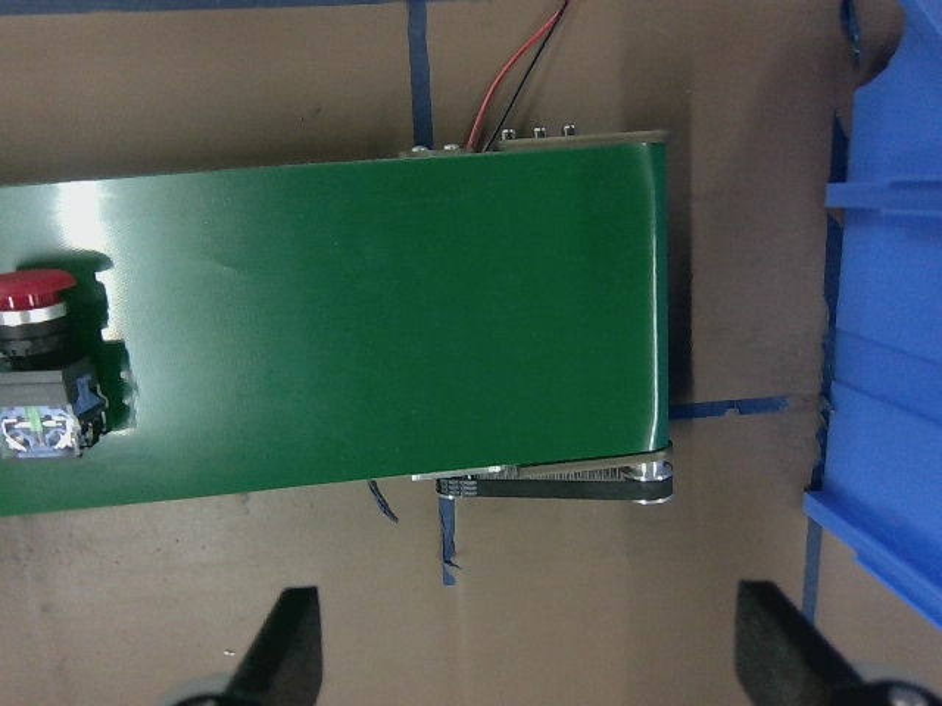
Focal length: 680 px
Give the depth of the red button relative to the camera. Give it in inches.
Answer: about 11.2 inches
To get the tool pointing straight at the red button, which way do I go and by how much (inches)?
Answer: left by 7.8 inches, up by 2.8 inches
